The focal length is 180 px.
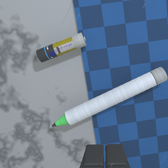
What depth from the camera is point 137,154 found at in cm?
22.7

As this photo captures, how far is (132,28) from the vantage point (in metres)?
0.187

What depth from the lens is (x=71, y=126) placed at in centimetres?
22.3

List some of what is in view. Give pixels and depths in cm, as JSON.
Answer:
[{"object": "battery", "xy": [61, 47], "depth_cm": 18.2}, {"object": "marker", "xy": [112, 97], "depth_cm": 19.2}]

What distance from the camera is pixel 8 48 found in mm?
202

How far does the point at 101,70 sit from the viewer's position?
0.660 ft
